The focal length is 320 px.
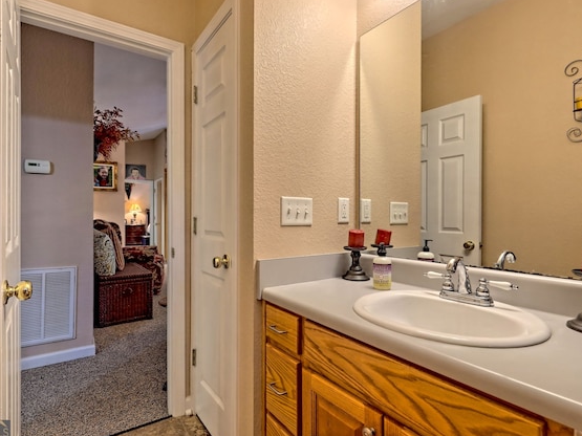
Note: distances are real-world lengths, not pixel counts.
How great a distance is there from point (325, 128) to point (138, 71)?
3.05 meters

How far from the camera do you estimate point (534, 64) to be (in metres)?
1.07

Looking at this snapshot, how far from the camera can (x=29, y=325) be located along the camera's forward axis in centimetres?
227

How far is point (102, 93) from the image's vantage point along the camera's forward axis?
4.28 m

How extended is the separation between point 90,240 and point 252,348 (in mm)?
1915

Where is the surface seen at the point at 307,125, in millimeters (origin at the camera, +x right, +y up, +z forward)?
(74, 419, 1441)

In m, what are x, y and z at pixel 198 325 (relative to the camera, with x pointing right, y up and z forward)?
(-0.53, -0.62, 1.80)

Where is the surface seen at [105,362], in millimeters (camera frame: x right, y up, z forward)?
(-1432, -1111, 2393)

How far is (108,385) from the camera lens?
2.08 metres

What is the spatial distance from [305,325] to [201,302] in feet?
2.99

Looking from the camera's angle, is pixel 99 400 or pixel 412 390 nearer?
pixel 412 390

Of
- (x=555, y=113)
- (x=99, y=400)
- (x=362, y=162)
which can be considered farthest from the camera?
(x=99, y=400)

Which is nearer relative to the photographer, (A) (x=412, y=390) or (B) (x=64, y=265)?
(A) (x=412, y=390)

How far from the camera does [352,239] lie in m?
1.44

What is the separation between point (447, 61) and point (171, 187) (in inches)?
59.4

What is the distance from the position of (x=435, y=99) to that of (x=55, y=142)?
256 cm

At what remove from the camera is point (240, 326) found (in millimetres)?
1344

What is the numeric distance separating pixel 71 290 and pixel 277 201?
6.75 feet

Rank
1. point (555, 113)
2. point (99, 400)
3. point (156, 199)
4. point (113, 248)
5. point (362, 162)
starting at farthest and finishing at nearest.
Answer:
point (156, 199)
point (113, 248)
point (99, 400)
point (362, 162)
point (555, 113)

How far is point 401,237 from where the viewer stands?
148cm

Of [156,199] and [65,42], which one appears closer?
[65,42]

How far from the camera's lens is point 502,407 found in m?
0.59

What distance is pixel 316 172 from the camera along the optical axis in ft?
4.83
